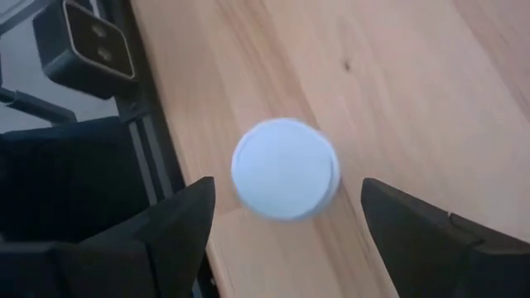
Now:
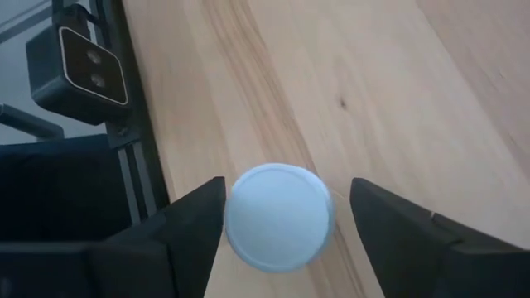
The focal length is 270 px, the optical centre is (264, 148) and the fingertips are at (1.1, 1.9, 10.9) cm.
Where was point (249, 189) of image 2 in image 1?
[254, 146]
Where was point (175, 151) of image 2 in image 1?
[184, 120]
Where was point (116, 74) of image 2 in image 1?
[121, 46]
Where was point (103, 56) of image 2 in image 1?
[107, 29]
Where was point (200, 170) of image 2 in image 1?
[209, 140]
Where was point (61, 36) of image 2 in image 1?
[66, 10]
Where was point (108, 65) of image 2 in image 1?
[112, 38]
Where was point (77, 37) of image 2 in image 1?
[80, 12]
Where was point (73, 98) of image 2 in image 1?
[82, 71]
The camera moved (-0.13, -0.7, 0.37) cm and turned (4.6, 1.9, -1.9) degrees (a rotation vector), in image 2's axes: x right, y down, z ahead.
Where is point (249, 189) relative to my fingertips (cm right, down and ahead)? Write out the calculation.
In image 1: (254, 146)
Lens distortion: small
Without the rotation = (254, 146) rotated by (-4.6, -1.9, 1.9) degrees = (245, 167)
Shift in y = 167 − 189 = -22 px
Pixels from centre = 167 − 148 = 19 px
Depth = (focal length × move down − pixels from centre × move ahead) ÷ shift = (270 × (-0.7) − 19 × 0.37) ÷ (-22) = (-189 − 7.03) ÷ (-22) = -196.03 ÷ (-22) = 8.9 cm
Right of the camera = (x − centre x) × depth ÷ focal length = (249 − 264) × 8.9 ÷ 270 = -0.5 cm
Down from the camera = (y − centre y) × depth ÷ focal length = (189 − 148) × 8.9 ÷ 270 = 1.4 cm
Offset = (right, down, depth) − fingertips = (-0.5, 1.4, 8.9) − (1.1, 1.9, 10.9) = (-1.6, -0.5, -2.0) cm
Between the fingers? maybe
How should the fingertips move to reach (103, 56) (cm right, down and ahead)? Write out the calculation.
In image 1: (107, 29)
Lens distortion: small
Without the rotation = (107, 29) rotated by (-4.6, -1.9, 1.9) degrees = (104, 47)
Shift in y = 47 − 56 = -9 px, too small to triangulate
Depth by eye ≈ 17.2 cm
Right of the camera = (x − centre x) × depth ÷ focal length = (103 − 264) × 17.2 ÷ 270 = -10.3 cm
Down from the camera = (y − centre y) × depth ÷ focal length = (56 − 148) × 17.2 ÷ 270 = -5.9 cm
Offset = (right, down, depth) − fingertips = (-10.3, -5.9, 17.2) − (1.1, 1.9, 10.9) = (-11.4, -7.8, 6.3) cm
Between the fingers? no
